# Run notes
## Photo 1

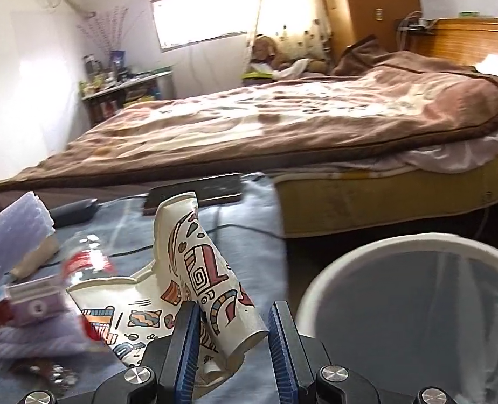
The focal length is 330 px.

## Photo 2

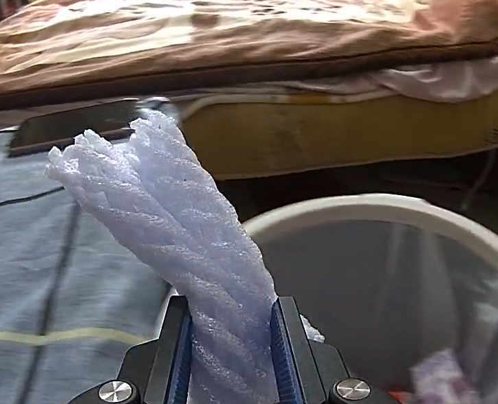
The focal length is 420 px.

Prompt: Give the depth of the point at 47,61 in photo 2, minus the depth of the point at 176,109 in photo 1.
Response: -0.82 metres.

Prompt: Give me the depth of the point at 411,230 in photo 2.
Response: 0.30 metres.

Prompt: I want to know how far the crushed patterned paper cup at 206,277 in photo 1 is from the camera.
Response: 0.12 metres.

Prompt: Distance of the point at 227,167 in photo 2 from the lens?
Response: 0.83 metres.

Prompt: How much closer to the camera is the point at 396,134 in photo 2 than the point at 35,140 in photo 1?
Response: 1.05 metres.

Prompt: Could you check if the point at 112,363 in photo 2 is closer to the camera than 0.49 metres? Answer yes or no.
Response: Yes.

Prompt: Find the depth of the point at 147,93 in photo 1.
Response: 2.60 metres.

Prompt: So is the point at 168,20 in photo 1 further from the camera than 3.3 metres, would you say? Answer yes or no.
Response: No.

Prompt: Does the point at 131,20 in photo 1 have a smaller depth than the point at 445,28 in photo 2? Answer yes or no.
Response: No.

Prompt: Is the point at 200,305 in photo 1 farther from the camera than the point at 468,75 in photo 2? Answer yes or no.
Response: No.

